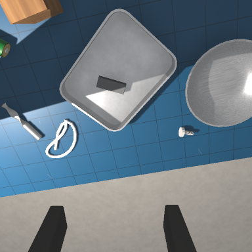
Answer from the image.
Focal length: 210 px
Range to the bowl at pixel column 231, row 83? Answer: 38.7 cm.
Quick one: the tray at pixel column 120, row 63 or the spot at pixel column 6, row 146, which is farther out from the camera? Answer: The spot at pixel column 6, row 146.
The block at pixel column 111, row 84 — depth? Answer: 37.3 cm.
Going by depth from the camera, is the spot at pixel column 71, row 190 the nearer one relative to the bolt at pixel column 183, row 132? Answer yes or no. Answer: No.
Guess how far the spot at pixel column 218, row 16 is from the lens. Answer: 34.3 cm.
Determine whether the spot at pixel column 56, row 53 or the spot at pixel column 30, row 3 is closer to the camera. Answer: The spot at pixel column 30, row 3.
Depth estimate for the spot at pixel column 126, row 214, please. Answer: 159.4 cm.
